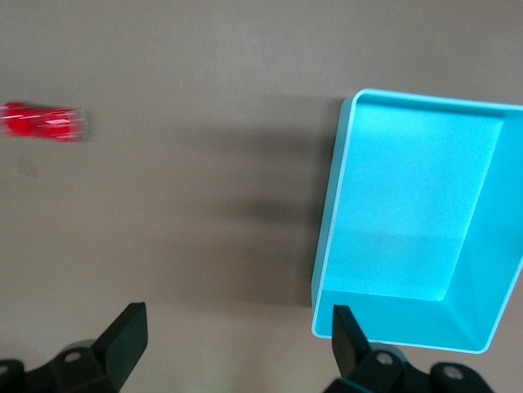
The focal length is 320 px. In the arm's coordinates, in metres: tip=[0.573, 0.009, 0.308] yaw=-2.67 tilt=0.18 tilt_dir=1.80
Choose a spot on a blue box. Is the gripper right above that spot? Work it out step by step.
Blue box: pixel (409, 205)
Spot straight below the gripper: (263, 176)
Gap right in the image: about 0.218 m
Gap up in the image: about -0.045 m
Image right, in the arm's axes = (cos(yaw), sin(yaw)) = (cos(-2.67), sin(-2.67)) = (-0.891, -0.454)
Image up, in the arm's axes = (-sin(yaw), cos(yaw)) = (0.454, -0.891)
Move = gap right * image right + gap up * image up = 0.218 * (-0.891, -0.454) + (-0.045) * (0.454, -0.891) = (-0.215, -0.059) m
Goal = tip + move = (0.573, 0.009) + (-0.215, -0.059) = (0.358, -0.050) m
Distance to move = sqrt((-0.215)^2 + (-0.059)^2) = 0.223 m
Lined up (within 0.02 m)? 0.223 >= 0.02, so no
